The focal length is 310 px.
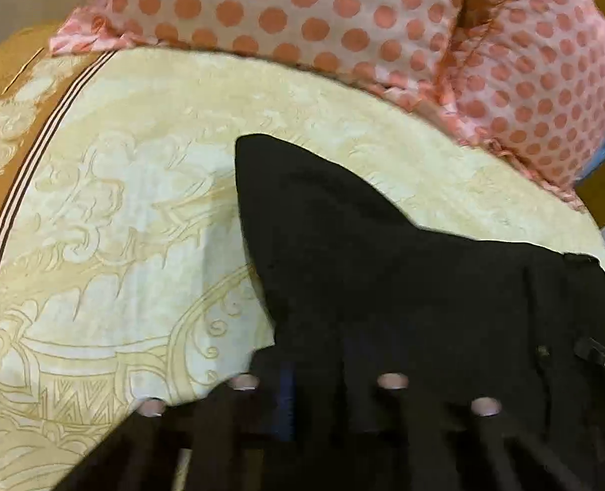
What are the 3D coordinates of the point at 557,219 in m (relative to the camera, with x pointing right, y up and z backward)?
(0.419, 0.046, -0.377)

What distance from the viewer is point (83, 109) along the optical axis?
17.4cm

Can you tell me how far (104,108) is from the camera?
18.1 cm

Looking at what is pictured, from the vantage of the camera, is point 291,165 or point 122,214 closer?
point 122,214

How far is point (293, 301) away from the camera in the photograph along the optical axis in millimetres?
140

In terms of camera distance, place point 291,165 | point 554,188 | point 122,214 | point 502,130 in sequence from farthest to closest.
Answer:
1. point 554,188
2. point 502,130
3. point 291,165
4. point 122,214

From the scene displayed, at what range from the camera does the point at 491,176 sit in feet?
1.08

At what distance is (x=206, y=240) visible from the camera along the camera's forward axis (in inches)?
6.12

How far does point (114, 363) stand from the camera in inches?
4.26

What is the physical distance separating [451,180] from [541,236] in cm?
17.1

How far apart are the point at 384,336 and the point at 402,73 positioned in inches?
11.95

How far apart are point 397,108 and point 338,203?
8.79 inches

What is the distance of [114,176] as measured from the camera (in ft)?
0.51

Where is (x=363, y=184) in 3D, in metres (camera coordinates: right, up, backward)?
(0.037, 0.038, -0.184)

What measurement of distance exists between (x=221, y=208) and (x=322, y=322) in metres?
0.09

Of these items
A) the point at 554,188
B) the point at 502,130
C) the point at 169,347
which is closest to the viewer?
the point at 169,347

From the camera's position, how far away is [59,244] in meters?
0.12

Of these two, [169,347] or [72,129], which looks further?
[72,129]

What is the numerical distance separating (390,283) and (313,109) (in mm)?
178

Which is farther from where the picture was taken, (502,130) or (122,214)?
(502,130)

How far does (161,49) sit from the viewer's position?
0.810 feet

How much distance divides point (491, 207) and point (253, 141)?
0.26 meters

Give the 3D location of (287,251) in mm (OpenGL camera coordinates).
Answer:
(-8, -3, -150)
